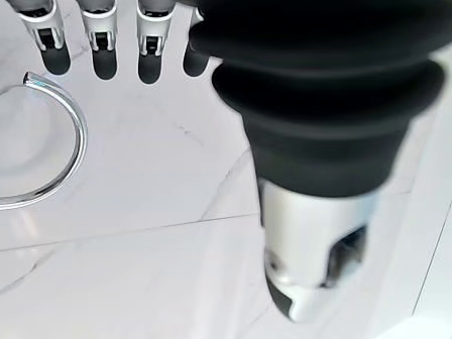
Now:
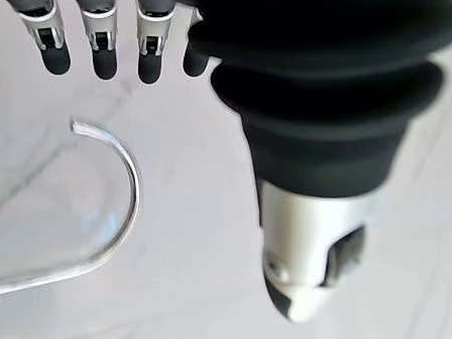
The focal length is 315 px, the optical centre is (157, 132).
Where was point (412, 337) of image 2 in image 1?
hidden
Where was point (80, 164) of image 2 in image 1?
[29, 104]
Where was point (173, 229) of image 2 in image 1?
[109, 177]
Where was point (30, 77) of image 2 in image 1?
out of view
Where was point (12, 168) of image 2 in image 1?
out of view
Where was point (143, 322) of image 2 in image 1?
[67, 247]
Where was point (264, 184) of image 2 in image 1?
on the gripper
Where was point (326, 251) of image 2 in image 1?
on the gripper
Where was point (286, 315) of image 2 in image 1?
on the gripper
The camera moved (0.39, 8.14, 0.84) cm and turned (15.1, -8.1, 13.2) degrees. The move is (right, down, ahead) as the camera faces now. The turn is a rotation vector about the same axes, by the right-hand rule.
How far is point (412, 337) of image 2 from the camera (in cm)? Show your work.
Same point in image 1: hidden, so can't triangulate
Estimated depth ~ 77.2 cm
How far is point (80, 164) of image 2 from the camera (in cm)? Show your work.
Same point in image 1: (29, 104)
Lens distortion: small
Without the rotation = (29, 104) rotated by (-15.1, 8.1, -13.2) degrees = (83, 211)
Parallax in y = 211 - 164 = 47 px
Pixels from centre = 211 - 132 = 79 px
Depth = (focal length * move down - pixels from centre * move ahead) / parallax = (315 * 8.14 - 79 * 0.84) / 47 = (2564.1 - 66.36) / 47 = 2497.74 / 47 = 53.1 cm
